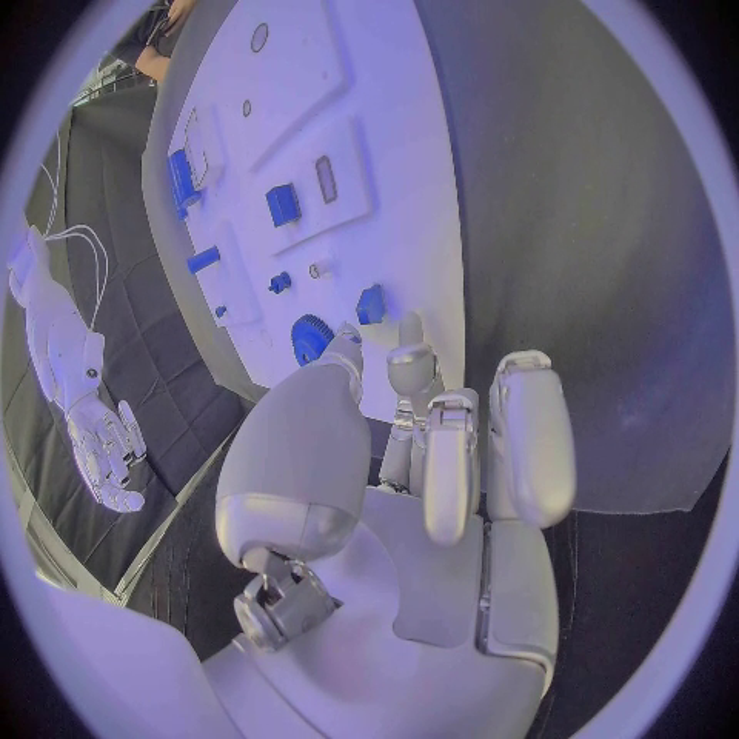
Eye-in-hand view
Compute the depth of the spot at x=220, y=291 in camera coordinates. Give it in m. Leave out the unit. 0.238
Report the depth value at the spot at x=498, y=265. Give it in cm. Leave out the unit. 10.4
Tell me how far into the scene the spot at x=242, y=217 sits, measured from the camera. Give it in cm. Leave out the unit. 16.7
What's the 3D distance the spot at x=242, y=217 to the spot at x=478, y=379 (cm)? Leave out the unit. 25.6
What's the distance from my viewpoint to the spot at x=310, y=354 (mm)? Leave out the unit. 192
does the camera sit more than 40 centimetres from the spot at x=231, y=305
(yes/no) No
